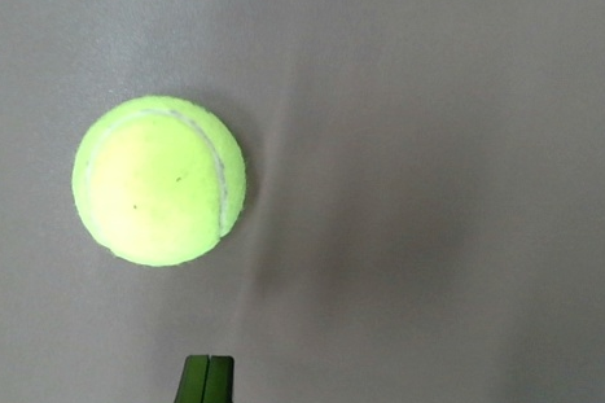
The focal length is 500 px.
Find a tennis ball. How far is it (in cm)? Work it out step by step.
Location: (159, 182)
Edge pixels: (98, 241), (219, 121)
Span in the image = √((219 - 98)² + (241 - 121)²) = 170 px
Real span ≈ 6.5 cm
Depth = focal length · real span / span in the image = 500 · 6.5 / 170 = 19.1 cm
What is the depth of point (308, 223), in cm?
22.9
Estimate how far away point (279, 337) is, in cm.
23.6
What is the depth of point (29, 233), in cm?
22.8
